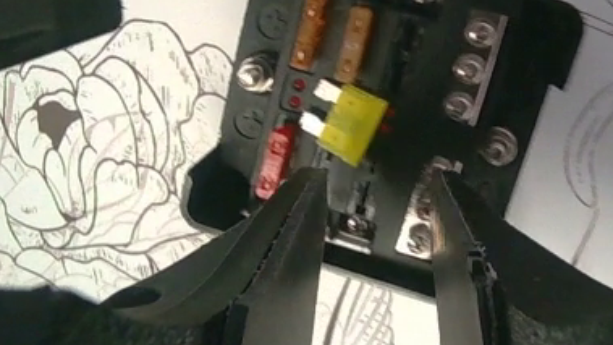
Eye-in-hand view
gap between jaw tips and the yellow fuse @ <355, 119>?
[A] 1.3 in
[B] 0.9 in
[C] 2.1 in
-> [B]
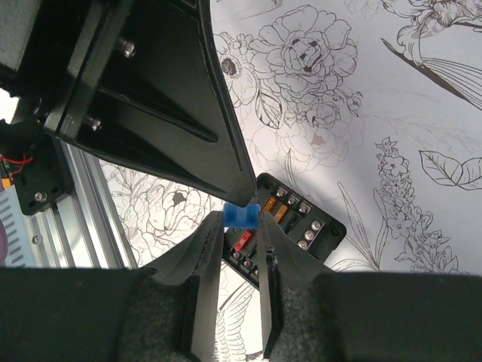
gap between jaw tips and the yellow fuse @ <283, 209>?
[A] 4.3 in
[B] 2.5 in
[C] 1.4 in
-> [A]
